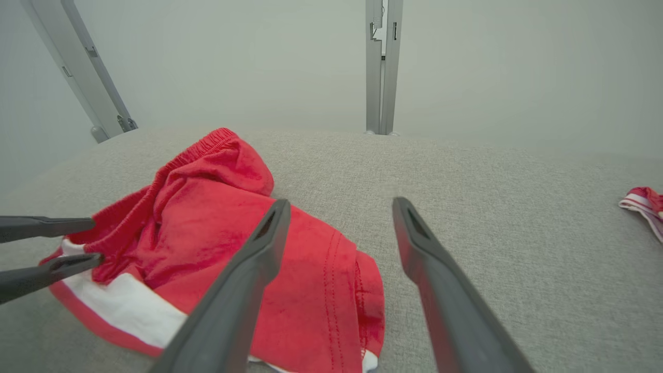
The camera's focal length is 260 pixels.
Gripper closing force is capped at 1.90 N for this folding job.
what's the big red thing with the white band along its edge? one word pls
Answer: Garment
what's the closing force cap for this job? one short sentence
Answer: The closing force is capped at 1.90 N.
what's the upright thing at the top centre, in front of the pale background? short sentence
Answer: It's a grey metal post.
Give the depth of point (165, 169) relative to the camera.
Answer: 0.240 metres
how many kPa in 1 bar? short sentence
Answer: 1 bar is 100 kPa.
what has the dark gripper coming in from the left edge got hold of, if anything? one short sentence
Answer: It has hold of the edge of the red cloth.
